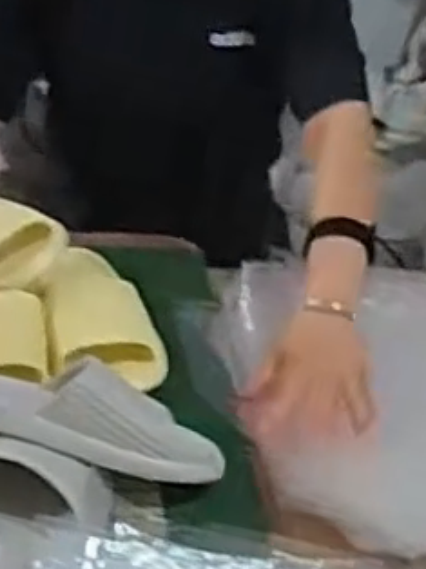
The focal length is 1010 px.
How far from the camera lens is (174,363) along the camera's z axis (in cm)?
92.0

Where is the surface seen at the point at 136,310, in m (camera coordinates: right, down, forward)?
(-0.071, 0.025, 0.934)

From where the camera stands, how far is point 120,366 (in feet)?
2.845

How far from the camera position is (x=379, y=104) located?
7.697ft

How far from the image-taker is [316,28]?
1.135 m

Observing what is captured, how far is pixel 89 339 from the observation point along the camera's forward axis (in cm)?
90.2

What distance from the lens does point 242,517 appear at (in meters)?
0.783

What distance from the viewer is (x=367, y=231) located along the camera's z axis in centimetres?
98.9

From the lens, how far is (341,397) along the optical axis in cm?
87.4

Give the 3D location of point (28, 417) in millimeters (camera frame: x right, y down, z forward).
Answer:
(-136, 97, 726)

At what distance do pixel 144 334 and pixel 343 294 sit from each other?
7.20 inches

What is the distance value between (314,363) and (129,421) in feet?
0.696

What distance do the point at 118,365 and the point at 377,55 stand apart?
1.937 meters

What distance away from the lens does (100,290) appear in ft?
3.057

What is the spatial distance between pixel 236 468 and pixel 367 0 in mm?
1979

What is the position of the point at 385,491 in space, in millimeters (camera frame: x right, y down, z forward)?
(137, 166, 803)

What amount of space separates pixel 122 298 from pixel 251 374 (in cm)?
13.8

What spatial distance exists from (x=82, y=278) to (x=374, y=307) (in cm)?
27.9
